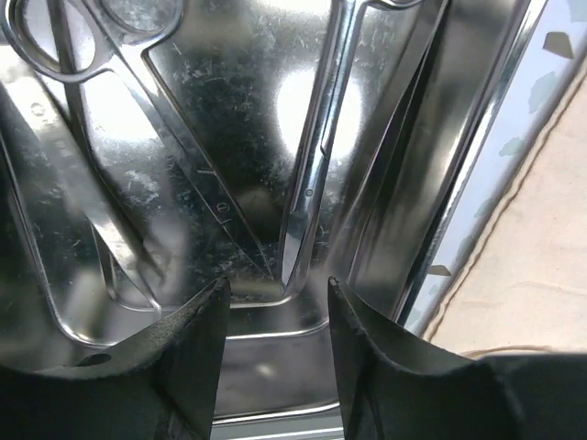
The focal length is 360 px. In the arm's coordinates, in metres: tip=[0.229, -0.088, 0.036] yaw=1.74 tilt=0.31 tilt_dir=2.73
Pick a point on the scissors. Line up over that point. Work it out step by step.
Scissors: pixel (123, 46)
Where the gripper would land: (272, 247)
Gap right in the picture ≈ -0.045 m
Gap up in the picture ≈ 0.087 m
Picture right, in the arm's axes = (cos(yaw), sin(yaw)) = (cos(1.74), sin(1.74)) = (-0.168, 0.986)
Picture up, in the arm's axes = (-sin(yaw), cos(yaw)) = (-0.986, -0.168)
Move = gap right × picture right + gap up × picture up = -0.045 × (-0.168, 0.986) + 0.087 × (-0.986, -0.168) = (-0.078, -0.059) m
Target = tip + move = (0.229, -0.088) + (-0.078, -0.059) = (0.151, -0.147) m
Length of the move = √((-0.078)² + (-0.059)²) = 0.098 m
Already lined up (within 0.02 m)? 0.098 ≥ 0.02, so no
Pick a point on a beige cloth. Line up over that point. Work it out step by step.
Beige cloth: pixel (516, 298)
Where the gripper would land: (272, 247)
Gap right in the picture ≈ 0.155 m
Gap up in the picture ≈ -0.061 m
Picture right, in the arm's axes = (cos(yaw), sin(yaw)) = (cos(1.74), sin(1.74)) = (-0.168, 0.986)
Picture up, in the arm's axes = (-sin(yaw), cos(yaw)) = (-0.986, -0.168)
Move = gap right × picture right + gap up × picture up = 0.155 × (-0.168, 0.986) + (-0.061) × (-0.986, -0.168) = (0.034, 0.163) m
Target = tip + move = (0.229, -0.088) + (0.034, 0.163) = (0.263, 0.075) m
Length of the move = √(0.034² + 0.163²) = 0.167 m
Already lined up (within 0.02 m)? 0.167 ≥ 0.02, so no
